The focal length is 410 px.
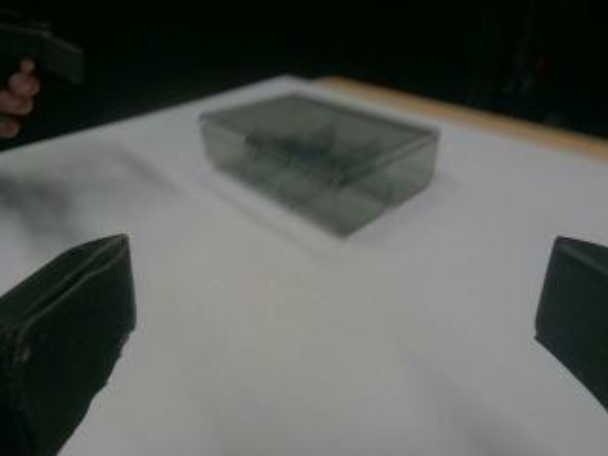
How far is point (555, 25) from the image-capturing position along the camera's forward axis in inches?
67.45

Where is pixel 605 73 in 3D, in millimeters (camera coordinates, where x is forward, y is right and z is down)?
(1596, 1146, -590)

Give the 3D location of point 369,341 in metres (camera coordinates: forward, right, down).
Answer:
(0.226, 0.035, 0.062)

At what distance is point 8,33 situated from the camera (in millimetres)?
301

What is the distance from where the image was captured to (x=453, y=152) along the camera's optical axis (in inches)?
16.52

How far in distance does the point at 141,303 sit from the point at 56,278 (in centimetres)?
20.3

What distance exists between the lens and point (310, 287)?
0.263m

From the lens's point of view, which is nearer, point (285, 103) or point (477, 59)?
point (285, 103)

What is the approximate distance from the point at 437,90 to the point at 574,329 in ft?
5.711

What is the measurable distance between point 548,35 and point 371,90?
60.08 inches

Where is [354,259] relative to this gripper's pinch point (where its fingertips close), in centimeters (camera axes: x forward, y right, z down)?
(17.4, 2.9, 1.5)

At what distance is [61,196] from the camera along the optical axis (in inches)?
15.03

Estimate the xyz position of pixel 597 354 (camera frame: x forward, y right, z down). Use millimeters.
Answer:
(75, 53, 23)

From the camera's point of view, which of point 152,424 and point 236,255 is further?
point 236,255

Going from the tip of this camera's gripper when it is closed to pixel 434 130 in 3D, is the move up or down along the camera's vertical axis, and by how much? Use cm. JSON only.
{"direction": "up", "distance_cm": 8.6}

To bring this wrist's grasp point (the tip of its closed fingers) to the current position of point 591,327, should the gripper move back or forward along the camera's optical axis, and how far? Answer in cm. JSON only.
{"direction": "back", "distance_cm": 3.7}

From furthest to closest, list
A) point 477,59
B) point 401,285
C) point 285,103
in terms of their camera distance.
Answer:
1. point 477,59
2. point 285,103
3. point 401,285

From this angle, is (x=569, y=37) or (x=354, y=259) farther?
(x=569, y=37)

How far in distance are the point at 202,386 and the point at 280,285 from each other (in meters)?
0.082

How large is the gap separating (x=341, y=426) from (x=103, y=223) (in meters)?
0.256

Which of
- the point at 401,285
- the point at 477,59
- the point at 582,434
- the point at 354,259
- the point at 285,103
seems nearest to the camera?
the point at 582,434

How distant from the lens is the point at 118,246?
83 millimetres

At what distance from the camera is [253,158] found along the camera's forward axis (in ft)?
1.134

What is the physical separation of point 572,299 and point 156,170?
402 mm

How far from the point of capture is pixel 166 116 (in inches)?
21.89

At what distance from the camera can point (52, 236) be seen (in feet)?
1.068

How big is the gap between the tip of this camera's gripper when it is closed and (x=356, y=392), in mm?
115
